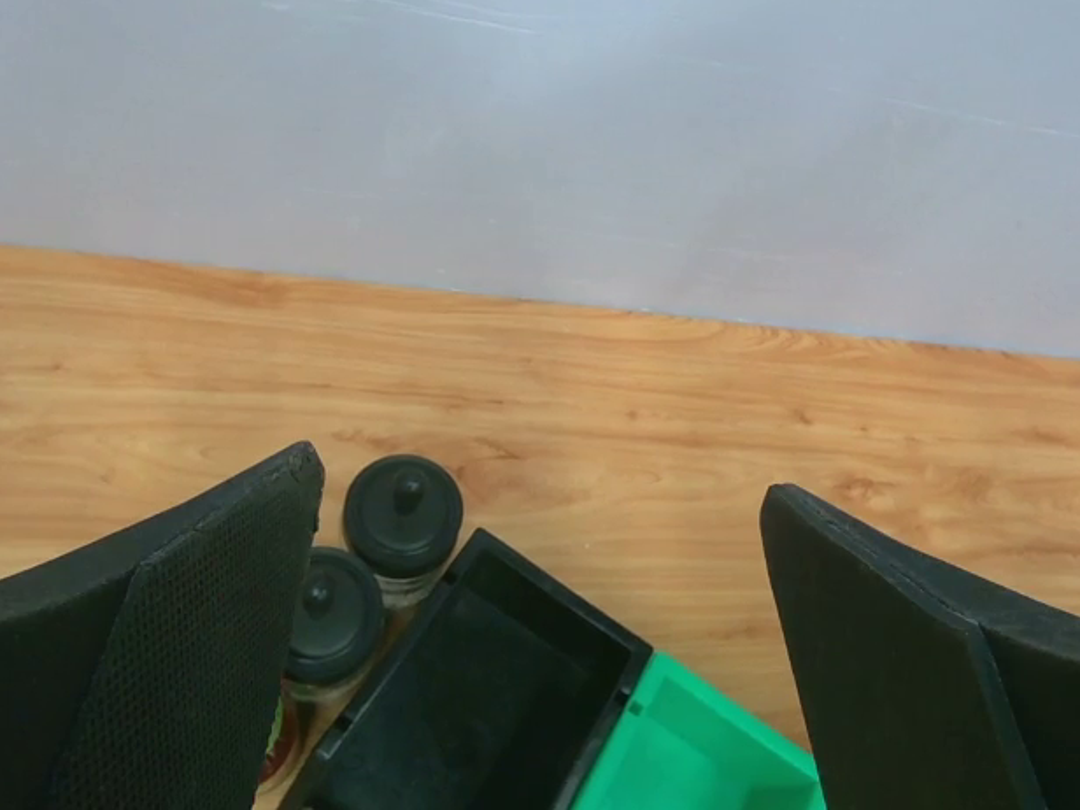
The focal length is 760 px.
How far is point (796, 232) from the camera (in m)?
0.56
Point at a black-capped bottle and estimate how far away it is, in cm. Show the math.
Position in the image: (335, 612)
Edge pixels: (327, 689), (351, 557)
Apparent size = √((351 − 327)² + (689 − 557)²) = 134 px
Real size ≈ 6.2 cm
Depth = focal length × real size / apparent size = 760 × 6.2 / 134 = 35.2 cm
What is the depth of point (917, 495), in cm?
61.5
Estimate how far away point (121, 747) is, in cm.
7.8
